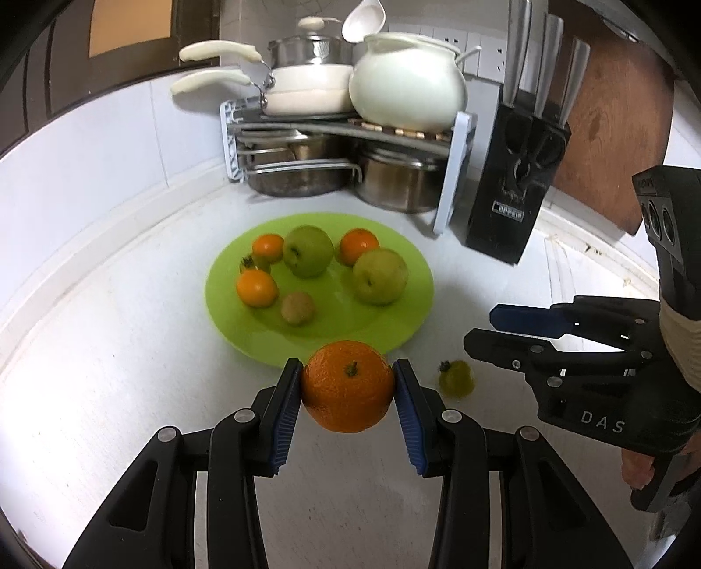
I'd like to know the width of the brownish kiwi.
A. 4.8 cm
B. 8.0 cm
C. 2.9 cm
=> C
how far apart the black knife block seen at (513, 184) and the green plate seen at (408, 315)
A. 21.4 cm
B. 12.7 cm
C. 36.1 cm
D. 60.9 cm
=> A
From the camera, how far is the small green tomato?
A. 24.4 cm
B. 107.6 cm
C. 11.6 cm
D. 51.3 cm
=> A
What's the 3D distance the small green tomato seen at (250, 263) to the brownish kiwi seen at (298, 307)?
A. 7.3 cm
B. 12.0 cm
=> A
